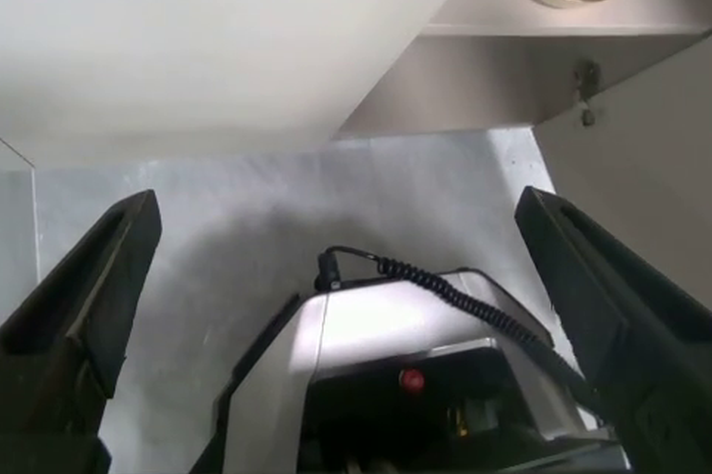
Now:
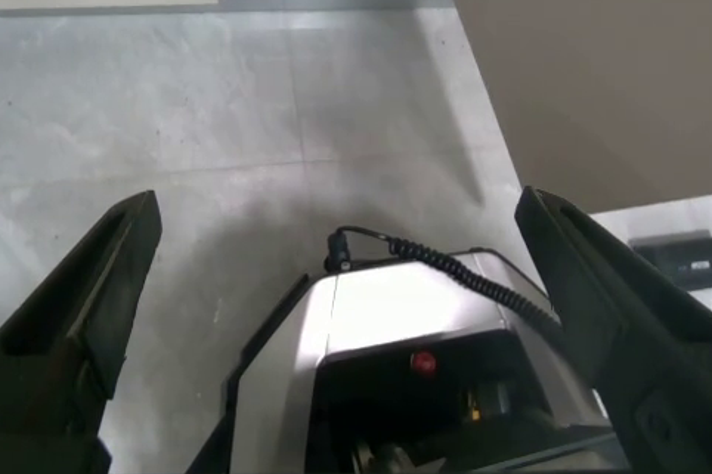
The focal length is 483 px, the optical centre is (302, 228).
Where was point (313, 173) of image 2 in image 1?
hidden
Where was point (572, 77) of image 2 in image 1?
[667, 235]
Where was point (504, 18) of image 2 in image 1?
[592, 165]
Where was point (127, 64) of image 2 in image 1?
[225, 195]
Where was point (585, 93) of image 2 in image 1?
[682, 252]
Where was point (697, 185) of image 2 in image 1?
out of view
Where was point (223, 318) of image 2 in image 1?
hidden
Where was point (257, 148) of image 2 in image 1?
hidden
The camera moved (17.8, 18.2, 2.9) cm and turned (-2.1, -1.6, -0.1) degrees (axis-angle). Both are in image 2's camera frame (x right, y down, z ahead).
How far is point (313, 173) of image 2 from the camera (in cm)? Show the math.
In image 1: hidden, so can't triangulate
Estimated depth ≈ 82.1 cm
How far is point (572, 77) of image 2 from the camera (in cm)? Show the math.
In image 1: (667, 235)
Lens distortion: too large to triangulate
Estimated depth ≈ 61.5 cm
